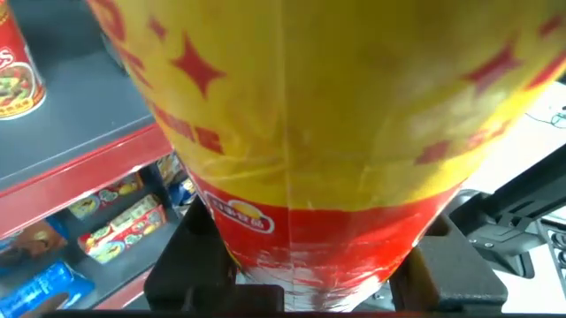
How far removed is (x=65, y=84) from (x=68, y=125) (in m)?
0.057

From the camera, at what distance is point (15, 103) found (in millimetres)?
279

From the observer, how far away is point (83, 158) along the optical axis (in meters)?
0.292

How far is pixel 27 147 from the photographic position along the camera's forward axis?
0.892 feet

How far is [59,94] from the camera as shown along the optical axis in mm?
310

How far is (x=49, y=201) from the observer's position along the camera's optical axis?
0.925 feet

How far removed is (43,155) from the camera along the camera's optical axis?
0.894 feet

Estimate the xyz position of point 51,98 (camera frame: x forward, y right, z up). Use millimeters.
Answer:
(305, -242, 67)

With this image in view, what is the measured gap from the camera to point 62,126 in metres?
0.293

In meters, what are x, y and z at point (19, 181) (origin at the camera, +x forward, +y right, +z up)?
(0.260, -0.235, -0.017)

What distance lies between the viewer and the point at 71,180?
0.290 metres

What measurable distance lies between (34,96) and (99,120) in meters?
0.060

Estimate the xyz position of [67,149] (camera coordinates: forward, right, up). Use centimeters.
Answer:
(28.2, -20.8, 1.2)

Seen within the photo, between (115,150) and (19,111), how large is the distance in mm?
91

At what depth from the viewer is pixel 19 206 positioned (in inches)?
10.43
